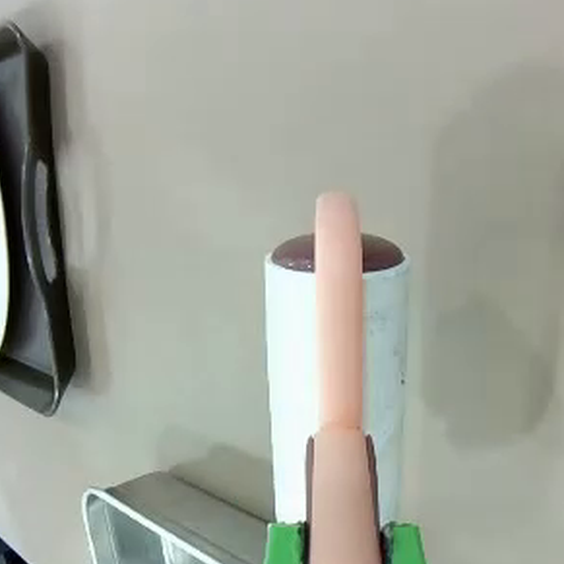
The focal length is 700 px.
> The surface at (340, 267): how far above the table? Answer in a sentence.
It's 10.3 centimeters up.
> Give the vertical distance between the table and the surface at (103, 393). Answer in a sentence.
It's 0.0 centimeters up.
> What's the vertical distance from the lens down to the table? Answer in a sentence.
It's 22.9 centimeters up.
